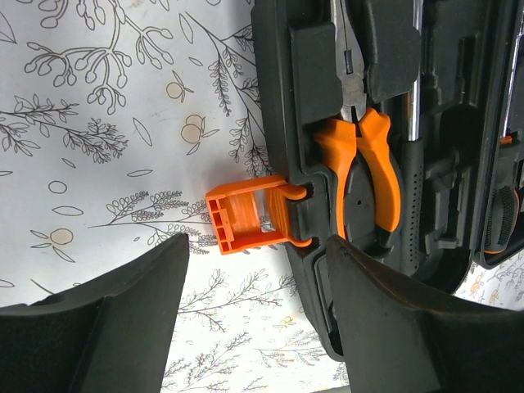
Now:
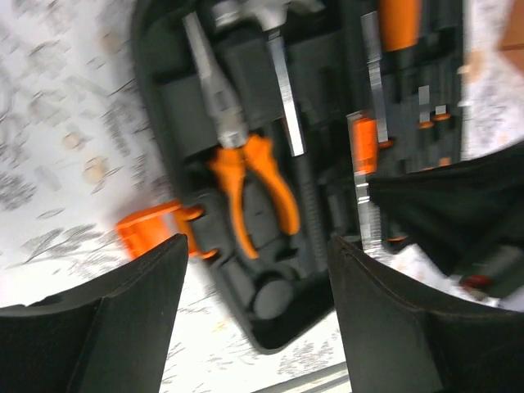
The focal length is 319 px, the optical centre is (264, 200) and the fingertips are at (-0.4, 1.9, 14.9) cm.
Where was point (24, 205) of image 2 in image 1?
[114, 159]
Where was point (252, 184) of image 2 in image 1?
[358, 168]
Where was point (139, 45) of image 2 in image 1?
out of view
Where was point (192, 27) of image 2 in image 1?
out of view
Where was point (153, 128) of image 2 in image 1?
[264, 87]
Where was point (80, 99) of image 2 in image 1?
[189, 41]
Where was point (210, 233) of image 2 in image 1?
[311, 219]
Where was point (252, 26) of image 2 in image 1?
out of view
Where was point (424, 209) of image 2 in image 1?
out of view
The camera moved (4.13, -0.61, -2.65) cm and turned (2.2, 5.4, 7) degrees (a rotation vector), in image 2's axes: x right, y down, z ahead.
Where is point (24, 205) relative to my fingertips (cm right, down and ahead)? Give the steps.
Match in image 1: (114, 159)
Lens distortion: small
Corrected for the turn = (114, 159) rotated by (-2.2, -5.4, -7) degrees = (73, 191)
Disparity in x = 73 − 24 = 49 px
Pixels from centre = 73 − 264 = -191 px
Depth = (focal length × move right − pixels from centre × move ahead) / disparity = (319 × 4.13 − (-191) × (-2.65)) / 49 = (1317.47 − 506.15) / 49 = 811.32 / 49 = 16.6 cm
Right of the camera ≈ -12.7 cm
Down from the camera ≈ 0.2 cm
From the fingertips = (right, down, depth) − fingertips = (-12.7, 0.2, 16.6) − (-0.4, 1.9, 14.9) = (-12.3, -1.7, 1.7) cm
Between the fingers? no
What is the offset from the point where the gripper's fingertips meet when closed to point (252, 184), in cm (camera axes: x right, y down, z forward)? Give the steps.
Match in image 1: (358, 168)
Lens distortion: small
Corrected for the turn = (358, 168) rotated by (-2.2, -5.4, -7) degrees = (322, 172)
Disparity in x = 322 − 252 = 70 px
Pixels from centre = 322 − 264 = 58 px
Depth = (focal length × move right − pixels from centre × move ahead) / disparity = (319 × 4.13 − 58 × (-2.65)) / 70 = (1317.47 − (-153.7)) / 70 = 1471.17 / 70 = 21.0 cm
Right of the camera = (x − centre x) × depth / focal length = (252 − 264) × 21.0 / 319 = -0.8 cm
Down from the camera = (y − centre y) × depth / focal length = (184 − 200) × 21.0 / 319 = -1.1 cm
From the fingertips = (right, down, depth) − fingertips = (-0.8, -1.1, 21.0) − (-0.4, 1.9, 14.9) = (-0.4, -3.0, 6.1) cm
Between the fingers? no
